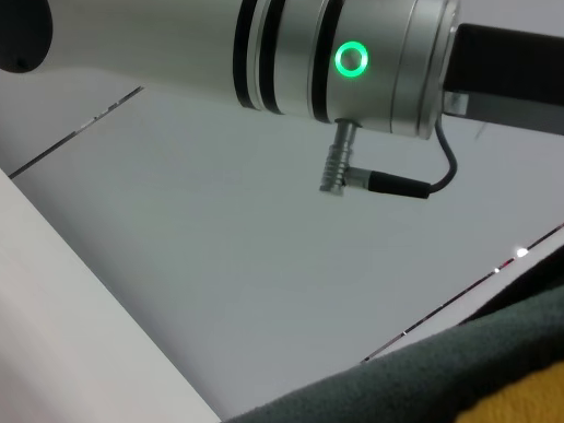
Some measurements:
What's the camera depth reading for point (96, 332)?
54.5 centimeters.
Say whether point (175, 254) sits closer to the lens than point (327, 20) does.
No.
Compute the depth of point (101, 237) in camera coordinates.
66.1 centimeters.
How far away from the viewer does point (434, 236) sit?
75.1 centimeters.
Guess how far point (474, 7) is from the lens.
66.9 centimeters.
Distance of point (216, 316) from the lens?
72.3 centimeters.
